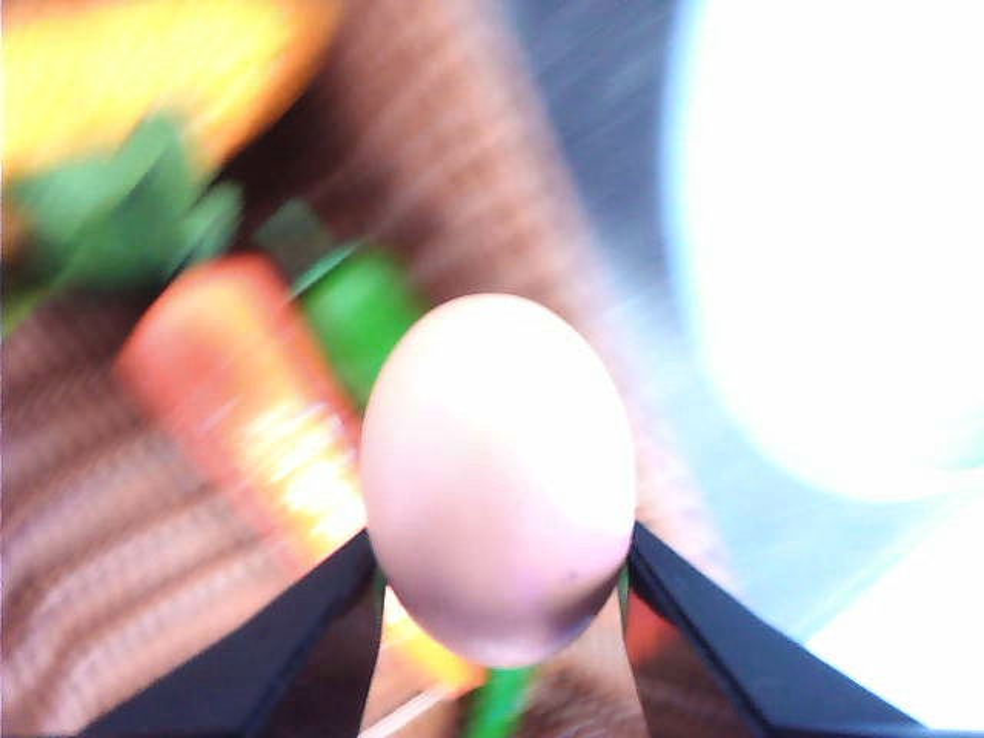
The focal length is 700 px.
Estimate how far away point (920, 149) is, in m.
0.29
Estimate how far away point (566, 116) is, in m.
0.24
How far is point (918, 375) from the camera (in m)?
0.29
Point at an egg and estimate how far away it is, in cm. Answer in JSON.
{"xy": [497, 460], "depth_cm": 9.1}
